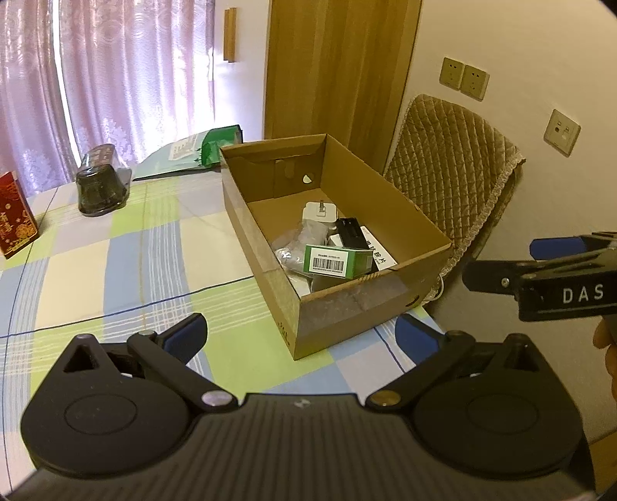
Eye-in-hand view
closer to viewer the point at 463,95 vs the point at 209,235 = The point at 209,235.
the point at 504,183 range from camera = 55.7cm.
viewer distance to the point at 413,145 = 81.7cm.
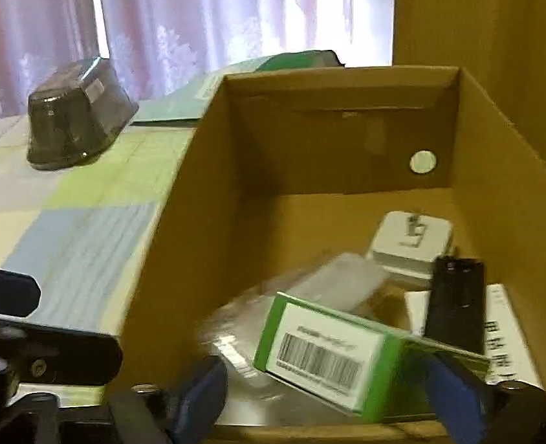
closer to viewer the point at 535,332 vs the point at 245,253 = The point at 535,332.
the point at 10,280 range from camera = 18.0cm.
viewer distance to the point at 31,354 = 12.1cm.
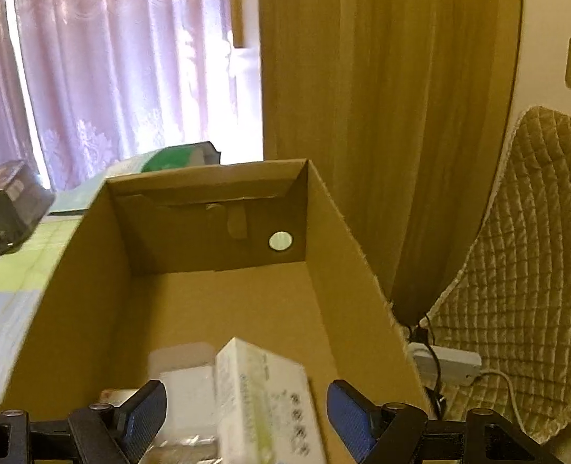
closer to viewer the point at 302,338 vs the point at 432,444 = The point at 432,444.
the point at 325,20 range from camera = 56.6cm.
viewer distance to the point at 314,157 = 69.1cm.
